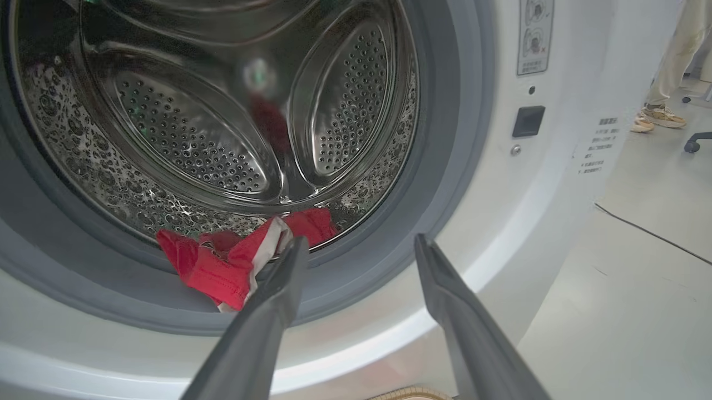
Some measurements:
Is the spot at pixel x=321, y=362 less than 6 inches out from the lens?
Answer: No.
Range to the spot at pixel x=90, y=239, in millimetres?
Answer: Roughly 182 millimetres.
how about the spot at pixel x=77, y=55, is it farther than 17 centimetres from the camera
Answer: Yes.
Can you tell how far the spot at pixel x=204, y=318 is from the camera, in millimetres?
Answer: Roughly 203 millimetres.
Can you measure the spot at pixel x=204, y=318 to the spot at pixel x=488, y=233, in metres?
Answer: Roughly 0.219 metres.
